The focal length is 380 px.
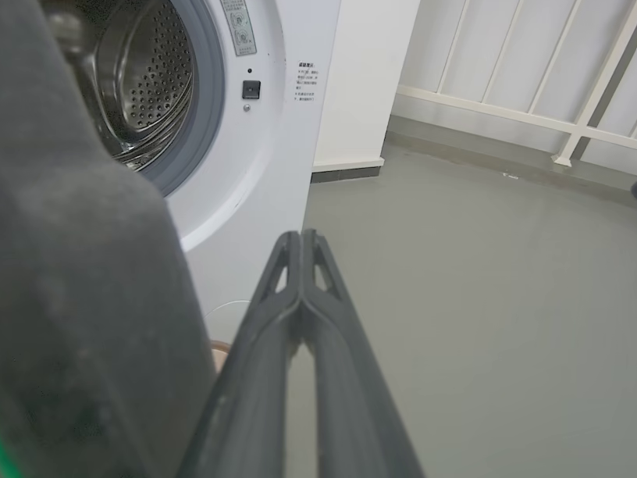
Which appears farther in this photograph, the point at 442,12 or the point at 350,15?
the point at 442,12

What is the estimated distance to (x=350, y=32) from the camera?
1.06m

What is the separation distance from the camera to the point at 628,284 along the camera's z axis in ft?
3.56

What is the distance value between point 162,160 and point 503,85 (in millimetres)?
1723

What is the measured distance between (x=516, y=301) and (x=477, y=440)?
41.5cm

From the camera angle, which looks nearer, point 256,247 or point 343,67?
point 256,247

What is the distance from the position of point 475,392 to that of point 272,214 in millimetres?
507

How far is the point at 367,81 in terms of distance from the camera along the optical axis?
1197mm

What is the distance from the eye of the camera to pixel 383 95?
4.131ft

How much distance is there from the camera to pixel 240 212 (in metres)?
0.54

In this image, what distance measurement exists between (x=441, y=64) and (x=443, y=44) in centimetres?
9.0

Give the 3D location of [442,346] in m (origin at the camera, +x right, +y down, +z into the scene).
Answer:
(0.253, 0.220, 0.804)

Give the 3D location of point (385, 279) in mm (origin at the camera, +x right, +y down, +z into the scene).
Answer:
(160, 97, 943)

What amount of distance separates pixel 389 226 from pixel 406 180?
0.34 m

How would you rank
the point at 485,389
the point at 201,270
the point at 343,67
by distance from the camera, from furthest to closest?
the point at 343,67, the point at 485,389, the point at 201,270

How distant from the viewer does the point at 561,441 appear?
67.0 centimetres

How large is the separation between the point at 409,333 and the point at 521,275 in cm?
43.1

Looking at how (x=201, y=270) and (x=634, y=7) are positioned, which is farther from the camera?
(x=634, y=7)

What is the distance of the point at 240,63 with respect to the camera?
435 millimetres

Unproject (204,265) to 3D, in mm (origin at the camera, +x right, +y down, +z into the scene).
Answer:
(-166, 38, 559)

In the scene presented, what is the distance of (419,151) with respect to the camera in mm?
1640

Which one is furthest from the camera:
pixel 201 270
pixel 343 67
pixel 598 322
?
pixel 343 67

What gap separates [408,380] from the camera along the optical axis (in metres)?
0.73
